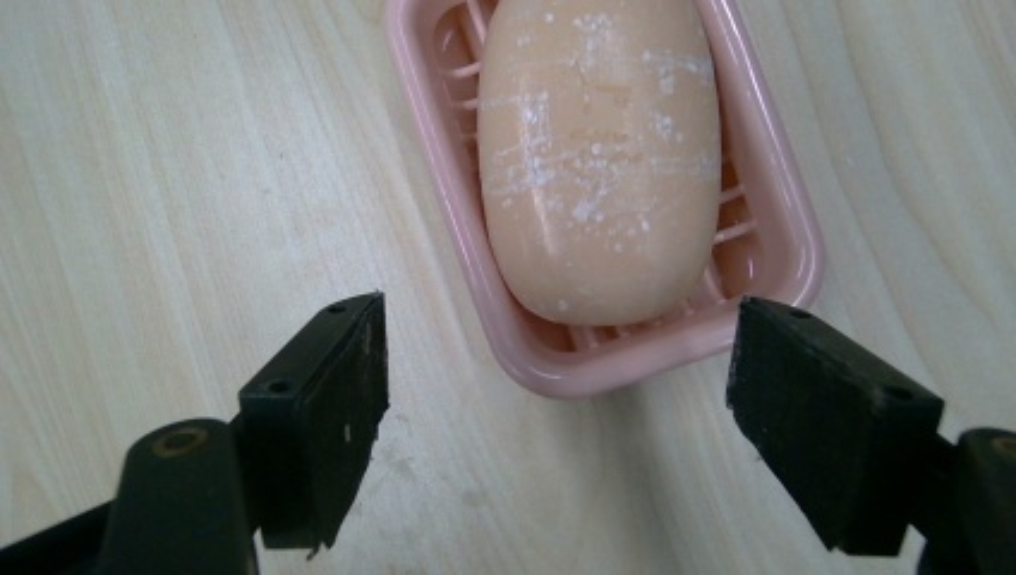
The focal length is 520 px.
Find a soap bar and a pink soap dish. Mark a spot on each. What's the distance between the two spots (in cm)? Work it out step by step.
Soap bar: pixel (597, 109), depth ≈ 11.6 cm
Pink soap dish: pixel (569, 362), depth ≈ 12.7 cm
Gap in the image plane ≈ 5.8 cm
Depth gap = 12.7 − 11.6 = 1.1 cm
Distance = √(gap in the image plane² + depth gap²) = √(5.8² + 1.1²) = 5.9 cm
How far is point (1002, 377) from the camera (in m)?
0.148
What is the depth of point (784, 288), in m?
0.124
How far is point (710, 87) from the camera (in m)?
0.120
